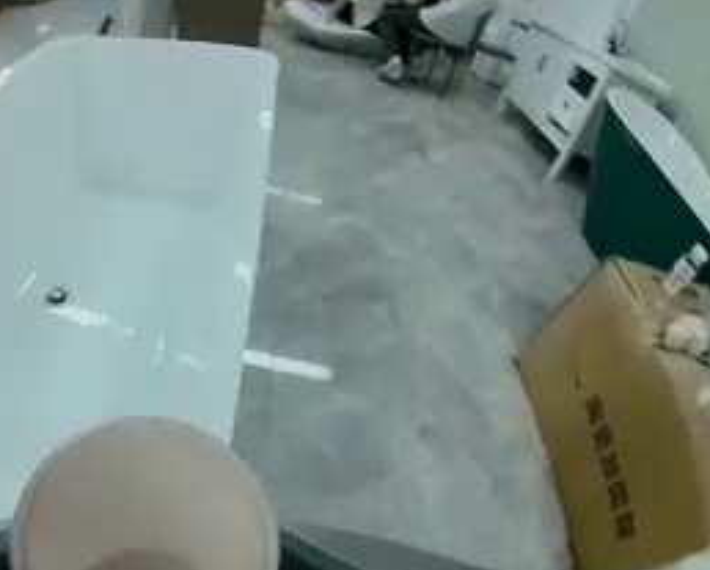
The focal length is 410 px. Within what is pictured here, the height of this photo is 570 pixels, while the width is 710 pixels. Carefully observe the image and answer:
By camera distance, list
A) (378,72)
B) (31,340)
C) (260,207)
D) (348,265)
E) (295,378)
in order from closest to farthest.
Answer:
1. (260,207)
2. (31,340)
3. (295,378)
4. (348,265)
5. (378,72)

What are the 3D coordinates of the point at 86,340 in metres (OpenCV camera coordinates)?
(-0.623, 0.130, 0.842)

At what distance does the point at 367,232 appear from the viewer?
166.8 cm

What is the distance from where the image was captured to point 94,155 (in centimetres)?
115.9

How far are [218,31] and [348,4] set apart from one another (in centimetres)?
176.3

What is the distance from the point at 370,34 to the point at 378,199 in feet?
7.109

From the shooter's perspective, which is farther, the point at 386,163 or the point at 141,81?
the point at 386,163

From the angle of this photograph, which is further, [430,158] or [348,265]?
[430,158]

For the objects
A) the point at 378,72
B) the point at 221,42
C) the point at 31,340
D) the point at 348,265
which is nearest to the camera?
the point at 31,340

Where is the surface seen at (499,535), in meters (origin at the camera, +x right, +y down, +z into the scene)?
(0.405, 0.593, 1.019)

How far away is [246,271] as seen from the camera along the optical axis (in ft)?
1.704

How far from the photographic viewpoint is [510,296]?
5.611ft

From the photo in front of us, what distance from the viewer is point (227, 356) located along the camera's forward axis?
0.452m

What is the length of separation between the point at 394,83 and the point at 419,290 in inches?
86.84

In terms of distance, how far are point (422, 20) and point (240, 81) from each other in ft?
7.288

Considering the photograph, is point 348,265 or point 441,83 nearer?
point 348,265

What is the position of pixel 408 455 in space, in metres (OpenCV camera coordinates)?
(0.154, 0.419, 1.072)

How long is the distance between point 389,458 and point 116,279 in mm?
856

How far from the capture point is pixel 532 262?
6.365 feet

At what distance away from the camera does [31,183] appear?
34.37 inches

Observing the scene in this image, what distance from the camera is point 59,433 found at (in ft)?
2.203

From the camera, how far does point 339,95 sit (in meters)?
2.691

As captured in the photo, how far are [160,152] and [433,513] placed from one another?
127.9cm
